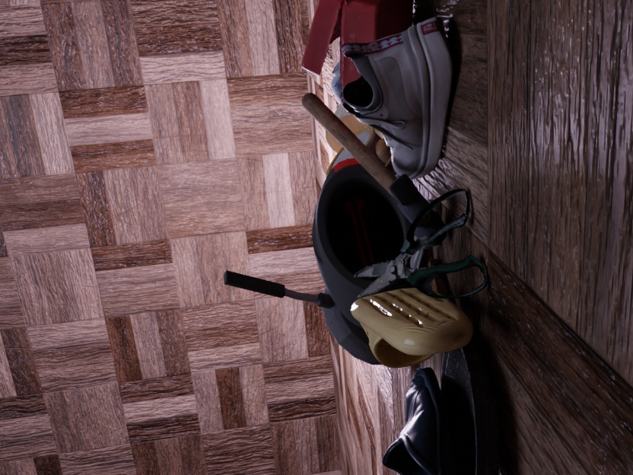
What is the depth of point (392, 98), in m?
0.834
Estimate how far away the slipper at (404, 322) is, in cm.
82.1
